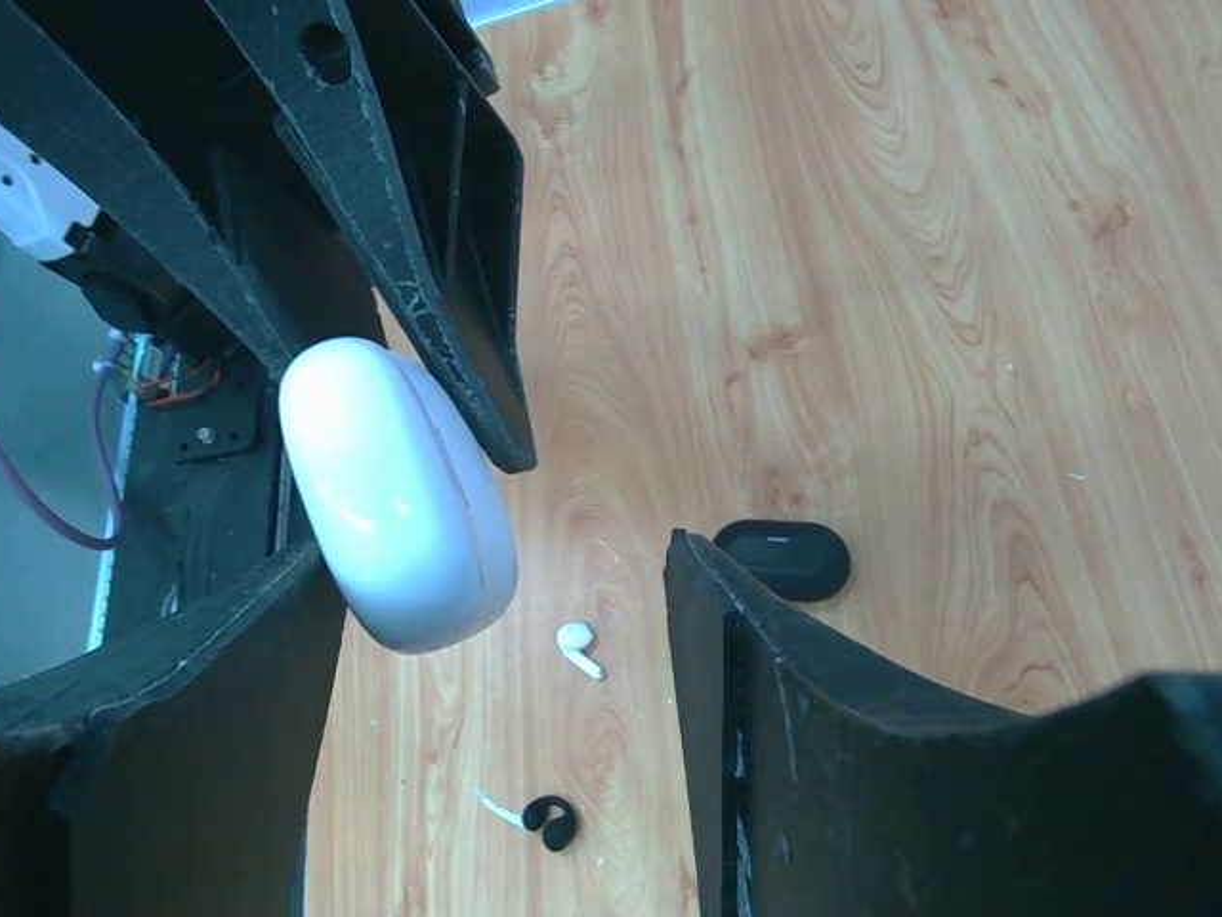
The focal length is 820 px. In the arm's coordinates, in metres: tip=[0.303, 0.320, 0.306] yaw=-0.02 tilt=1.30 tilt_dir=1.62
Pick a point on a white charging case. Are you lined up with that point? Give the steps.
White charging case: pixel (388, 463)
Spot straight below the gripper: (497, 552)
Gap right in the image ≈ -0.009 m
Gap up in the image ≈ 0.008 m
Image right, in the arm's axes = (cos(yaw), sin(yaw)) = (cos(-0.02), sin(-0.02)) = (1.000, -0.020)
Image up, in the arm's axes = (-sin(yaw), cos(yaw)) = (0.020, 1.000)
Move = gap right × image right + gap up × image up = -0.009 × (1.000, -0.020) + 0.008 × (0.020, 1.000) = (-0.009, 0.008) m
Target = tip + move = (0.303, 0.320) + (-0.009, 0.008) = (0.294, 0.328) m
Distance to move = √((-0.009)² + 0.008²) = 0.012 m
Lined up (within 0.02 m)? 0.012 < 0.02, so yes
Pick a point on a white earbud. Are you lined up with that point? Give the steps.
White earbud: pixel (575, 639)
Spot straight below the gripper: (497, 552)
Gap right in the image ≈ -0.046 m, after correcting for the viewing angle (in raw pixels, the point is right of the landing spot)
Gap up in the image ≈ 0.040 m, after correcting for the viewing angle (in raw pixels, the point is below the landing spot)
Image right, in the arm's axes = (cos(yaw), sin(yaw)) = (cos(-0.02), sin(-0.02)) = (1.000, -0.020)
Image up, in the arm's axes = (-sin(yaw), cos(yaw)) = (0.020, 1.000)
Move = gap right × image right + gap up × image up = -0.046 × (1.000, -0.020) + 0.040 × (0.020, 1.000) = (-0.045, 0.041) m
Target = tip + move = (0.303, 0.320) + (-0.045, 0.041) = (0.258, 0.361) m
Distance to move = √((-0.045)² + 0.041²) = 0.061 m
Lined up (within 0.02 m)? 0.061 ≥ 0.02, so no
